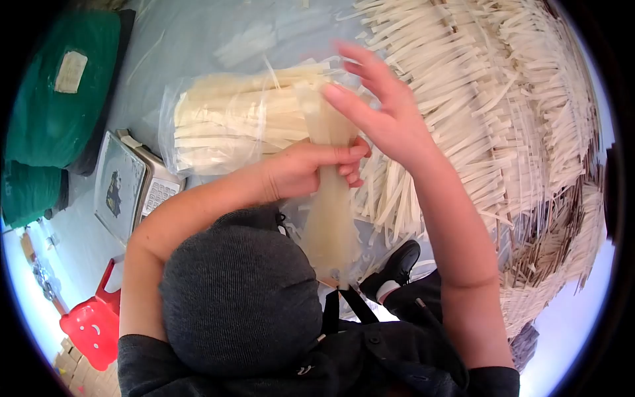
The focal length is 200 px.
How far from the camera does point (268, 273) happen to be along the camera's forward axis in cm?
14.5

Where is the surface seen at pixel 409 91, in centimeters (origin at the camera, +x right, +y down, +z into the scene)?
(9.2, -9.7, 15.5)

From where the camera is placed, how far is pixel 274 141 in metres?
0.359

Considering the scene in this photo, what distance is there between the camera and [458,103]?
0.441m

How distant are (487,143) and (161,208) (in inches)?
31.54

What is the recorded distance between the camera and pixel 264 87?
0.347 m

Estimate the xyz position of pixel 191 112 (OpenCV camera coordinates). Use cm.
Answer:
(-24.6, -17.0, 33.9)

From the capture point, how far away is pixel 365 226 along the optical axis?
22.97 inches

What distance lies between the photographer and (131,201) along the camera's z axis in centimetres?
41.8

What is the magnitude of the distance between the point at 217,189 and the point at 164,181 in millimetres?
382

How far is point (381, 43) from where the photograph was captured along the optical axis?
17.73 inches

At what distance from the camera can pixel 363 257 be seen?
0.624 m

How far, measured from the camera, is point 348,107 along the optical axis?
6.22 inches

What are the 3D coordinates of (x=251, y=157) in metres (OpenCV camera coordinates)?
(-0.114, -0.072, 0.372)
